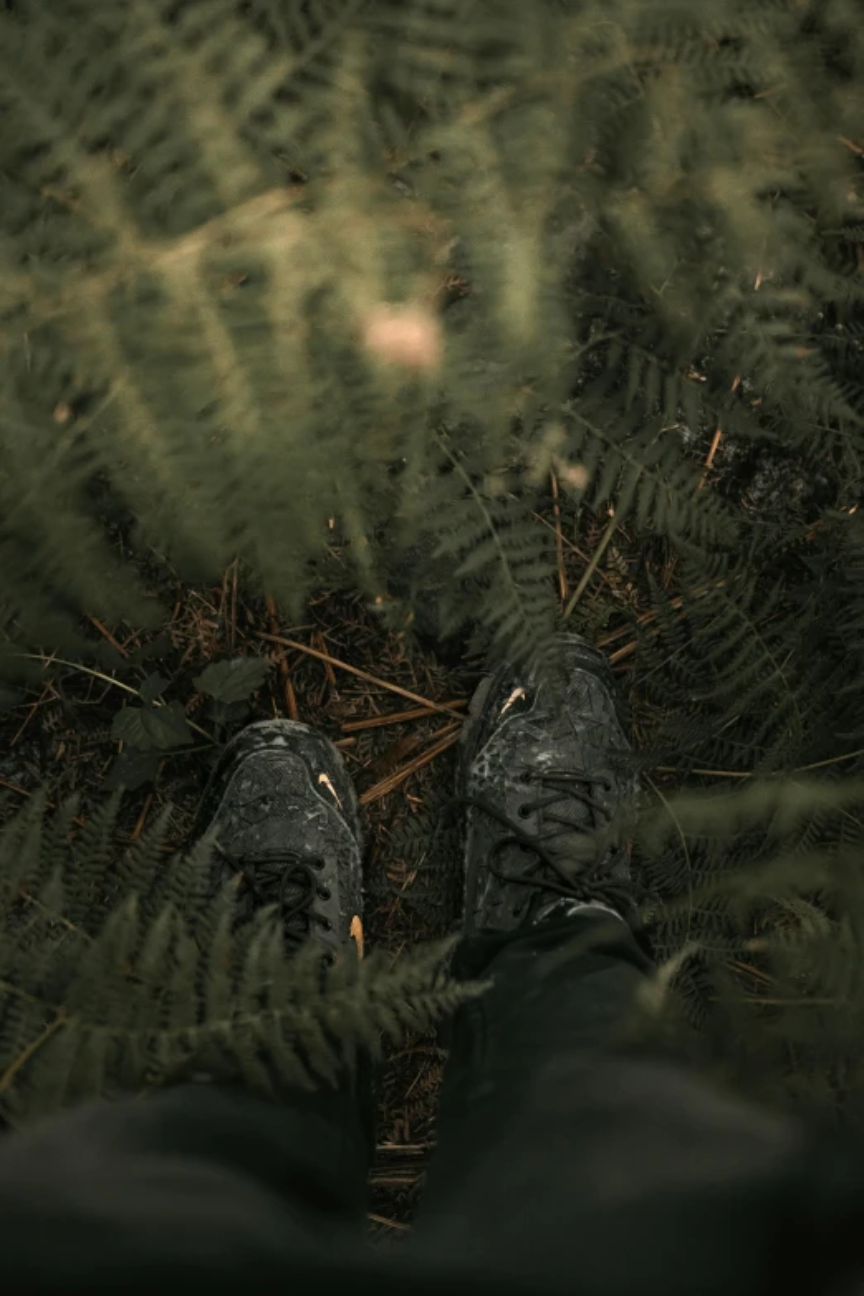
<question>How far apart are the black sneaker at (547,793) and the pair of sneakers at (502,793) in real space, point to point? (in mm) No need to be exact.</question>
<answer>32 millimetres</answer>
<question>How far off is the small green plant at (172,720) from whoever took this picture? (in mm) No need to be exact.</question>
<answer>841 millimetres</answer>
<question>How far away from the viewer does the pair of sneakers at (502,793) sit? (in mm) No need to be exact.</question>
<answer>857 millimetres</answer>
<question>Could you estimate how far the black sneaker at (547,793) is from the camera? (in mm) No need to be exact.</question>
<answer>869 millimetres</answer>
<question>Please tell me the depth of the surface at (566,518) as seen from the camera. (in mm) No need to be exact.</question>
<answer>865 millimetres</answer>
